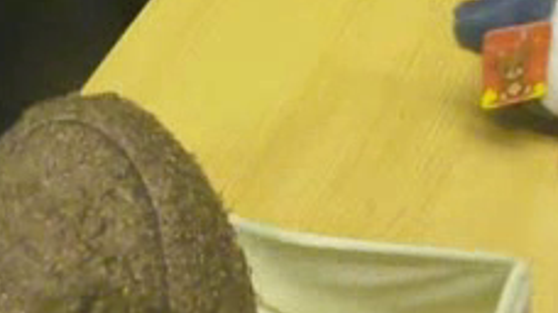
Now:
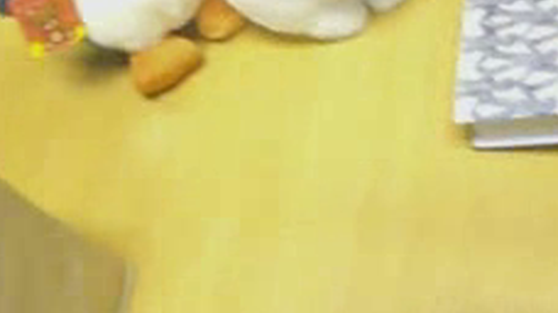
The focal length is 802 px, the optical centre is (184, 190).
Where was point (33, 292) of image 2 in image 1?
out of view
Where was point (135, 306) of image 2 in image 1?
out of view
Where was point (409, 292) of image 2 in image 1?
out of view
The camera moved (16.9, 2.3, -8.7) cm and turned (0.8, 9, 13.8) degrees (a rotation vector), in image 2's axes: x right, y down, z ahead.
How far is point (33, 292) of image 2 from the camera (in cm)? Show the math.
Match in image 1: out of view, so can't triangulate
Depth by eye ~ 37.7 cm
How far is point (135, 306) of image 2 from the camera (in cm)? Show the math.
Match in image 1: out of view, so can't triangulate
Depth by eye ~ 46.5 cm
